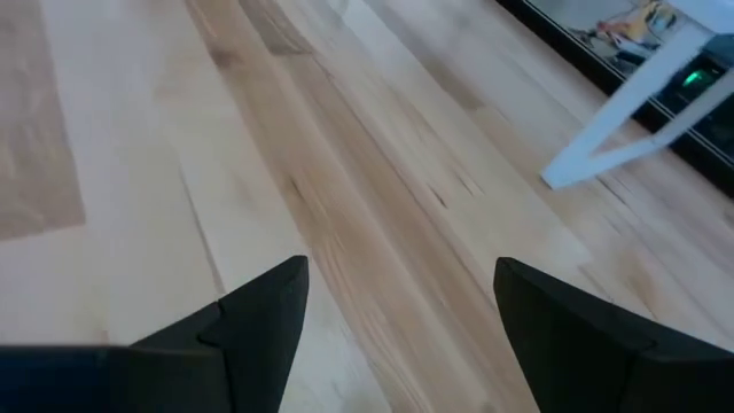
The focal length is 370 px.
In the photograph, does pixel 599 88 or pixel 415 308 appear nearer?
pixel 415 308

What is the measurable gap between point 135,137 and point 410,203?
15.5 cm

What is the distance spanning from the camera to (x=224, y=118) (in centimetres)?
22.3

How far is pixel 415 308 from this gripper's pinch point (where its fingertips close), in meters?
0.08

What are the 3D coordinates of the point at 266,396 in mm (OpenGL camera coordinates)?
(-21, -39, -76)

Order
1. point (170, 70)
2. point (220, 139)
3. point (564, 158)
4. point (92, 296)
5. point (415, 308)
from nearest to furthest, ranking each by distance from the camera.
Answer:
1. point (92, 296)
2. point (415, 308)
3. point (220, 139)
4. point (170, 70)
5. point (564, 158)

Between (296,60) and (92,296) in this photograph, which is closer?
(92,296)

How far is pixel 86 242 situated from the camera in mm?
155

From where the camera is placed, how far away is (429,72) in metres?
0.33

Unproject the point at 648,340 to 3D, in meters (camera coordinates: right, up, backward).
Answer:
(0.046, -0.021, -0.060)

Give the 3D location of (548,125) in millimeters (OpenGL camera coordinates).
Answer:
(163, 76, -335)

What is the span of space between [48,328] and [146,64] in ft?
0.55

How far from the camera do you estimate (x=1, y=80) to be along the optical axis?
0.19 m

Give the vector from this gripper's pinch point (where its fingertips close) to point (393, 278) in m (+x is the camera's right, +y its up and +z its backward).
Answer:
(0.002, -0.016, -0.080)

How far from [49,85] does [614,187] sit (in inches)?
15.43

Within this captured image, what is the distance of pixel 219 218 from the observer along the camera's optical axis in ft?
0.59

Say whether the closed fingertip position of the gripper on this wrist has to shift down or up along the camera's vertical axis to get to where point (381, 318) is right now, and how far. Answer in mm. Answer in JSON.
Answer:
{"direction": "down", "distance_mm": 32}

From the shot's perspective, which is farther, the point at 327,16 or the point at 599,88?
the point at 599,88

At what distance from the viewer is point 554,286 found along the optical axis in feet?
0.27

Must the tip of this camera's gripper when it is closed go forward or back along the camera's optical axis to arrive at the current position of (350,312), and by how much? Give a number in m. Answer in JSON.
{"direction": "forward", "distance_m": 0.062}

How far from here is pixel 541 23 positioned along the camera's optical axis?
472 millimetres

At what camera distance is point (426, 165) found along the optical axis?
0.25 m

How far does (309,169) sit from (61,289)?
0.12 m

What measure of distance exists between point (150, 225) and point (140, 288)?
3.1cm

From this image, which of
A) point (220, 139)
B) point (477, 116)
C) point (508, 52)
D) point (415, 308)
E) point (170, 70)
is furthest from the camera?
point (508, 52)

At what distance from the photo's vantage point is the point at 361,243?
197mm
